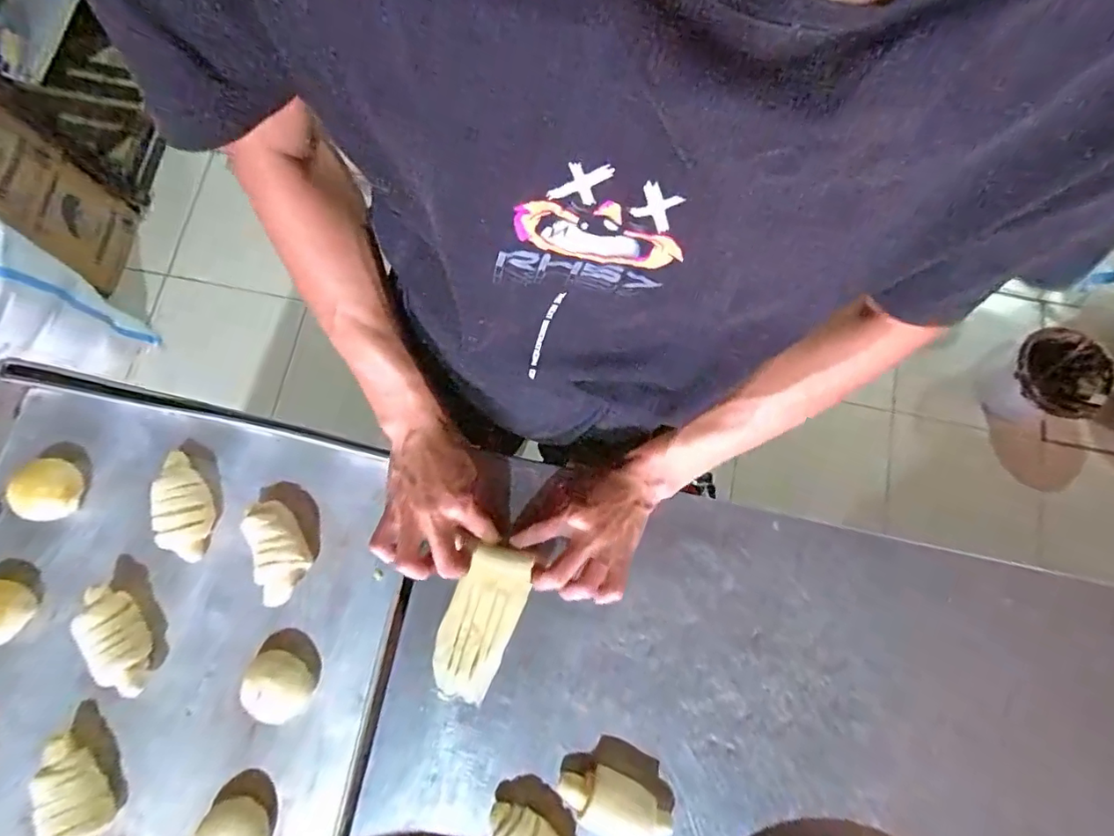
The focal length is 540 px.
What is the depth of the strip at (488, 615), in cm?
49.4
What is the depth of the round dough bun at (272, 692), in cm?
46.4
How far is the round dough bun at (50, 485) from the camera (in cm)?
51.0
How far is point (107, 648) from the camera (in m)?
0.45
